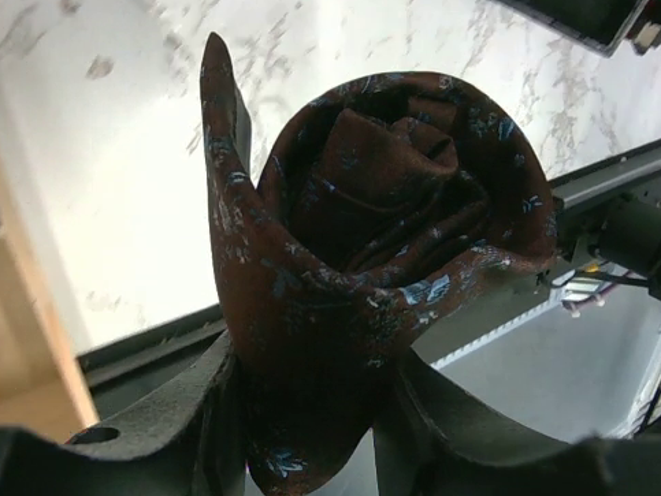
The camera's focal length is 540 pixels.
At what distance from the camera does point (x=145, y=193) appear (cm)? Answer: Approximately 25.9 cm.
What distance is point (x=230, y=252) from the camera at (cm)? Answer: 9.1 cm, roughly.
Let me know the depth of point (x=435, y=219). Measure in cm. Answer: It's roughly 11.0 cm from the lens.
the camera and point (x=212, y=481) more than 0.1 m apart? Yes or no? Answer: No
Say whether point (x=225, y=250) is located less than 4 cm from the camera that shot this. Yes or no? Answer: No
